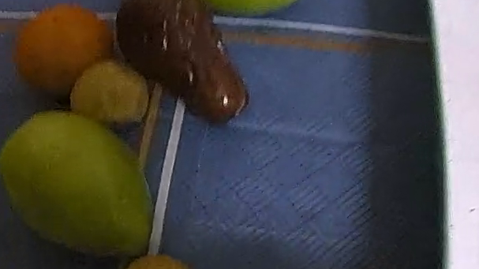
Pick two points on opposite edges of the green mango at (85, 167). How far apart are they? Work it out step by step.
Actual span ≈ 3.5 cm
Opposite edges: (56, 242), (102, 126)
Span in the image = sqrt((102 - 56)^2 + (242 - 126)^2) = 125 px
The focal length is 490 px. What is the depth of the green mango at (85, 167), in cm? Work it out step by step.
Depth = focal length * actual span / span in the image = 490 * 3.5 / 125 = 13.7 cm
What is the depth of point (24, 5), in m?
0.200
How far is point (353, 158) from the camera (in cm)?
14.7
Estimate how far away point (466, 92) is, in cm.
14.5
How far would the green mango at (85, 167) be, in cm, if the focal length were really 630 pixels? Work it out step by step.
Depth = focal length * actual span / span in the image = 630 * 3.5 / 125 = 17.6 cm
